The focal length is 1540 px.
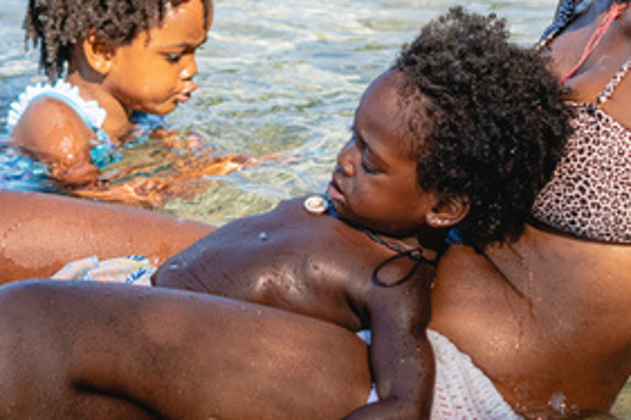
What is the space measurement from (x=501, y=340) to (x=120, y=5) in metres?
2.93

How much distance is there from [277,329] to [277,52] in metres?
4.29

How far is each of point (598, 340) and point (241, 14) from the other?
15.8 feet

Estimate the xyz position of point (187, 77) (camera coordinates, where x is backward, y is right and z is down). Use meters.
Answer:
(-6.08, -0.50, -0.52)

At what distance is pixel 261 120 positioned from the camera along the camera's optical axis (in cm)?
647

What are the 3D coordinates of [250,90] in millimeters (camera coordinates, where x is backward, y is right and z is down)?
(-6878, -291, -533)

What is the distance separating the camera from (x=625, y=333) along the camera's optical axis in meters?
3.42

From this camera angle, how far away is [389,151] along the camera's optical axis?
3.35 m

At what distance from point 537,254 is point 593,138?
29cm

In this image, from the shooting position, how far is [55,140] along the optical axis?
225 inches

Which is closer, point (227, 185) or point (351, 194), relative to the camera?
point (351, 194)

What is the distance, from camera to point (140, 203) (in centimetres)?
546

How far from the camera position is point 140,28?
5900 mm

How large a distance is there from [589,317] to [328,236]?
1.97 feet

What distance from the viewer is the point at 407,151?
11.0 ft

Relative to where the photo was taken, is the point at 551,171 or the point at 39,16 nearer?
the point at 551,171

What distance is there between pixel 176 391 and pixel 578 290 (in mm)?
909

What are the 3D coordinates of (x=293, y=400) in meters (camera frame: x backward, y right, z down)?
(-3.15, -0.05, 0.39)

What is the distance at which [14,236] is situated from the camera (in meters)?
3.87

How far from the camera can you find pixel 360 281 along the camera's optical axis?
3365mm
